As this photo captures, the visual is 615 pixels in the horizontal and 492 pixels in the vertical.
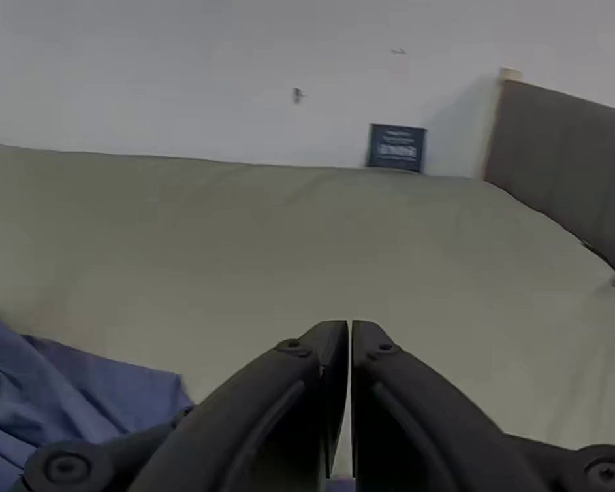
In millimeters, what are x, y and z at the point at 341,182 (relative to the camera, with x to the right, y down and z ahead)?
(80, -151, 880)

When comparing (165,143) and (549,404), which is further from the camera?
(165,143)

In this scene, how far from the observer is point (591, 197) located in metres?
0.596

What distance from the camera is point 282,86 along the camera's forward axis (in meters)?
0.919

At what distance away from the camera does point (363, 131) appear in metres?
1.011

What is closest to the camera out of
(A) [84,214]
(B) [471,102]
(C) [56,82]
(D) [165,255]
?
(D) [165,255]

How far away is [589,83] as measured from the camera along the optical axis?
999mm

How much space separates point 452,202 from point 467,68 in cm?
46.5

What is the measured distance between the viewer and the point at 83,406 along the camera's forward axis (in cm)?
30.1

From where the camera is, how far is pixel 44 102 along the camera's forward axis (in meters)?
0.850

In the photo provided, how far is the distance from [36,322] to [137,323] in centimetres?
13.3

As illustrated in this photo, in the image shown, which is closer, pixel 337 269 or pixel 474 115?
pixel 337 269

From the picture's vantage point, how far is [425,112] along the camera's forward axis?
3.280 feet

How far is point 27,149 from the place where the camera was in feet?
2.868

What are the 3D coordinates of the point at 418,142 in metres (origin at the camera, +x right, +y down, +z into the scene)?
(0.332, -0.305, 1.044)

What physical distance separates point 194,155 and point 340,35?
521mm

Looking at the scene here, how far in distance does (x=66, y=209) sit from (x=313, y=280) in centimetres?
48.3

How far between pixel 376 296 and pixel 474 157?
0.808 meters

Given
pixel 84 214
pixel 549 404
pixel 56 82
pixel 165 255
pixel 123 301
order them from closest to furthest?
pixel 549 404
pixel 123 301
pixel 165 255
pixel 84 214
pixel 56 82

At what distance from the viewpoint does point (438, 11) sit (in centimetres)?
84.3

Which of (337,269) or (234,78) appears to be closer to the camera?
(337,269)

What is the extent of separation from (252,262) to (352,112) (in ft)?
2.005

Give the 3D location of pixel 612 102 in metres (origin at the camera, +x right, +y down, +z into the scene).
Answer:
(1.207, -0.505, 1.050)
